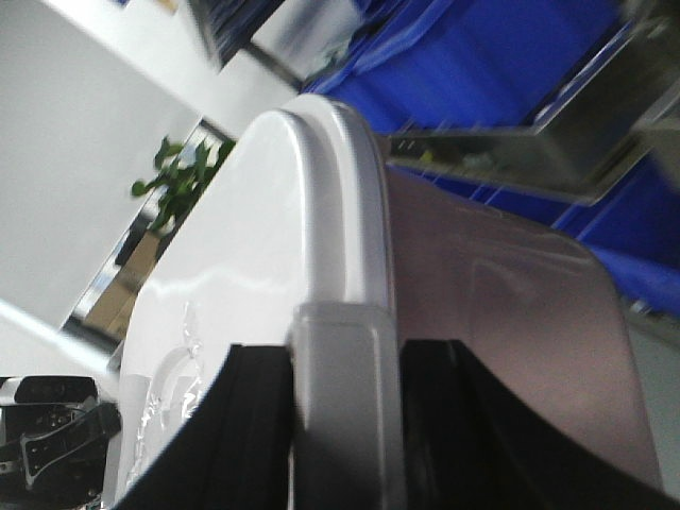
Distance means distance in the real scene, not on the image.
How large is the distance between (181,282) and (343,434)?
0.533 feet

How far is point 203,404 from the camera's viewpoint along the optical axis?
0.09 m

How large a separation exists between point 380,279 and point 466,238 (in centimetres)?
6.5

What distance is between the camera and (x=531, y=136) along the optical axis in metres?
0.59

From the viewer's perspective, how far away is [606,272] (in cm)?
20.6

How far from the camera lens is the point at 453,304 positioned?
144mm

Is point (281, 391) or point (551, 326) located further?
point (551, 326)

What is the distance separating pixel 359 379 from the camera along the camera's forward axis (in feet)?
0.31

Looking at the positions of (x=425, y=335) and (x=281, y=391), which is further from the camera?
(x=425, y=335)

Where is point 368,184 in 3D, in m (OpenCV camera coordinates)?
(0.007, -0.012, 0.121)

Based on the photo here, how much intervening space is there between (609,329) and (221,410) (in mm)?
146

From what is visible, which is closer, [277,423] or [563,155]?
[277,423]

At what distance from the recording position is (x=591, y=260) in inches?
7.95

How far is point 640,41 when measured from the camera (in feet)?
1.58

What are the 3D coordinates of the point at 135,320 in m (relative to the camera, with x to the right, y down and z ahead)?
(-0.116, 0.047, 0.300)

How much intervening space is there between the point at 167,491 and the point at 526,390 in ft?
0.40

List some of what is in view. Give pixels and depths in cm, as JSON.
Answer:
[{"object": "glossy white lid", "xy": [243, 243], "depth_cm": 16.3}]

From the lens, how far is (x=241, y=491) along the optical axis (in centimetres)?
7.1
